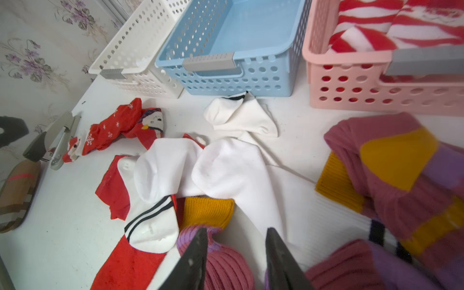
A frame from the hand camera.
**Question:** how much left or right till im lined up with the maroon sock at pixel (225,263)
Report lengths in cm.
**Answer:** left: 0.9 centimeters

**Question:** Robot self-check: advance 6 centimeters in gripper direction; still short of the maroon sock at pixel (225,263)?
**Answer:** no

**Question:** In its own camera frame, must the tool tip rise or drop to point straight at the maroon sock at pixel (225,263)?
**Answer:** down

